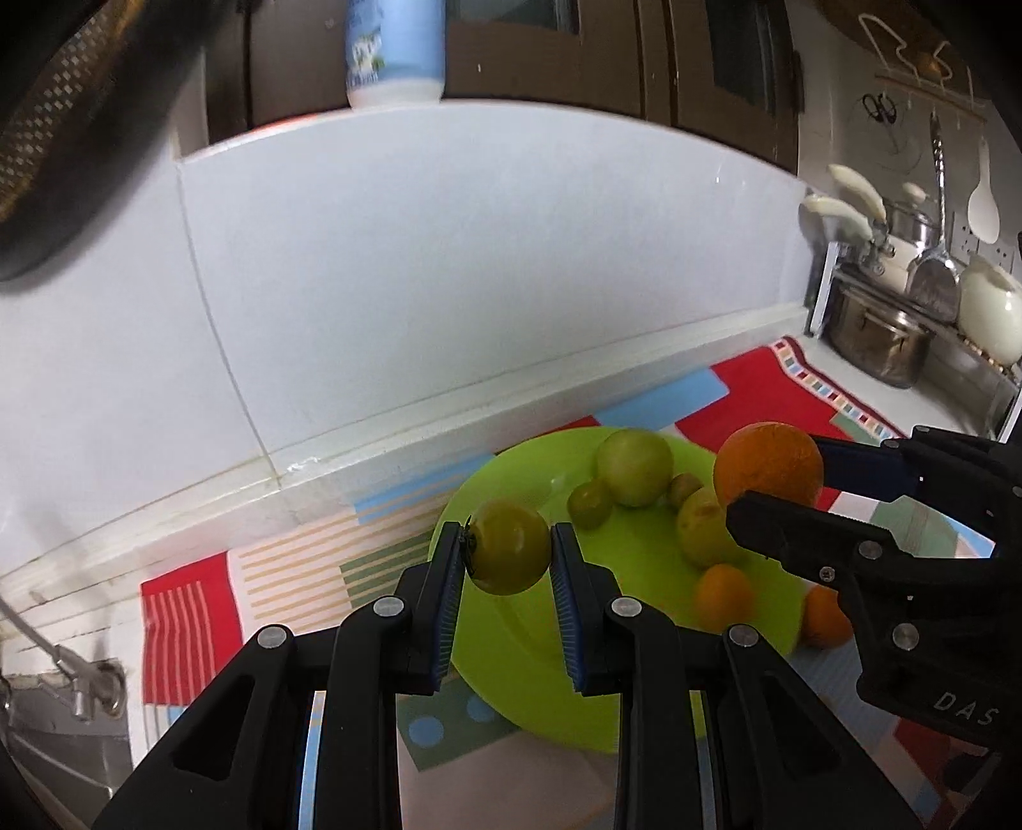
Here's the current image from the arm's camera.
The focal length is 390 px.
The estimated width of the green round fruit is 0.02 metres.
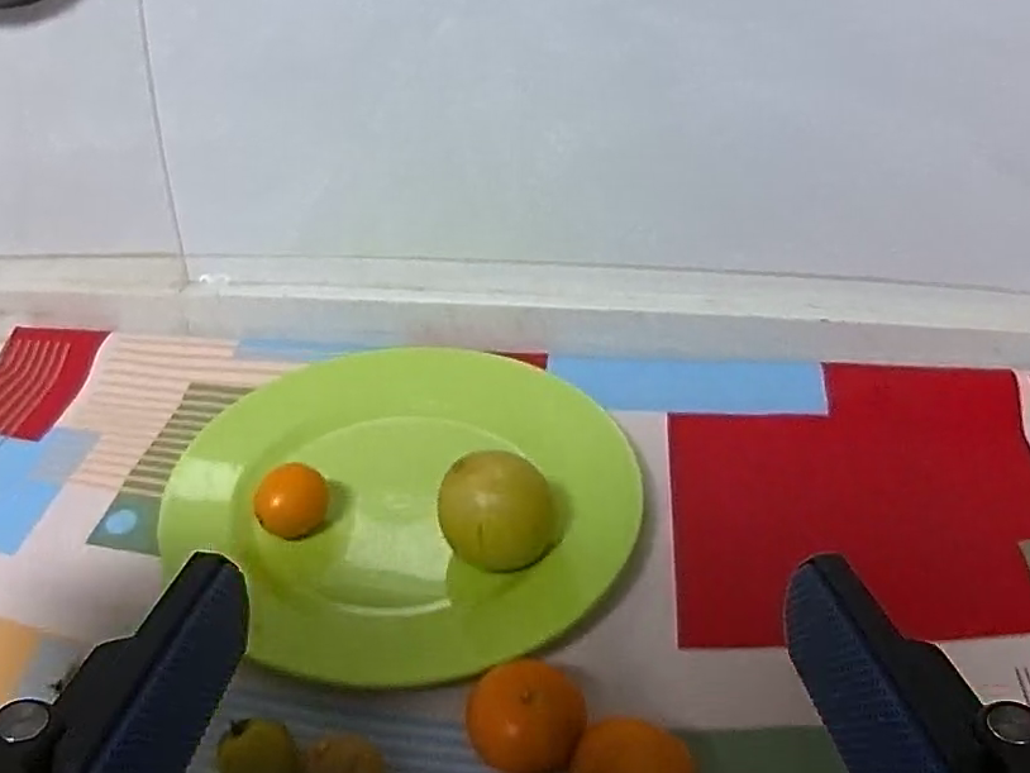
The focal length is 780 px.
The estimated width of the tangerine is 0.04 metres.
